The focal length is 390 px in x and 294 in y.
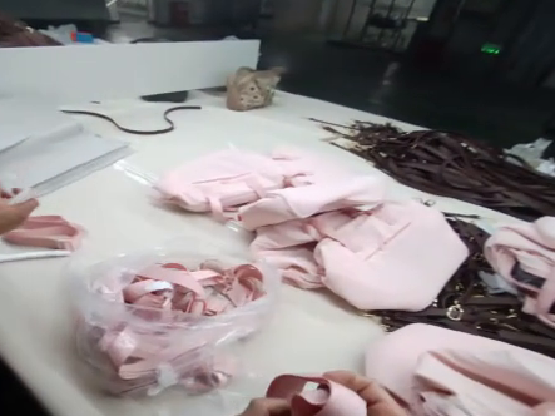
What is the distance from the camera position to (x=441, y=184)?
1.26 meters

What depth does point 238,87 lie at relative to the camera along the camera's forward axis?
173.8 centimetres

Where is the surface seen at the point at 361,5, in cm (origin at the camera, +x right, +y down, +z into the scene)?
(141.4, -463.3, 751.9)

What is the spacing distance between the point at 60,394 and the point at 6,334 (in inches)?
7.20

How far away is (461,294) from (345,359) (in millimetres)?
321

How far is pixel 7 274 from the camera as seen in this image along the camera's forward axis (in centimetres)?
71.7

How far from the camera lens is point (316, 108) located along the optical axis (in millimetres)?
1980

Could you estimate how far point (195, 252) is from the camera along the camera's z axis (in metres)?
0.78

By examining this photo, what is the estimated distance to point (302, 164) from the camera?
3.890 ft

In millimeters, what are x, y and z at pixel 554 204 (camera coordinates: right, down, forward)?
(776, -5, 1167)

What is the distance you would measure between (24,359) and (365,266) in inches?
24.86

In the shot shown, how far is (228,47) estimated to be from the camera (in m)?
1.89

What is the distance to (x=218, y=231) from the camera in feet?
2.89

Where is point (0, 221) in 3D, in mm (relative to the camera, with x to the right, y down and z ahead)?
(-400, 26, 524)

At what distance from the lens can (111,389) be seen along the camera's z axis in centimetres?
49.6

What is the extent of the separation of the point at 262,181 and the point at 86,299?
1.920ft
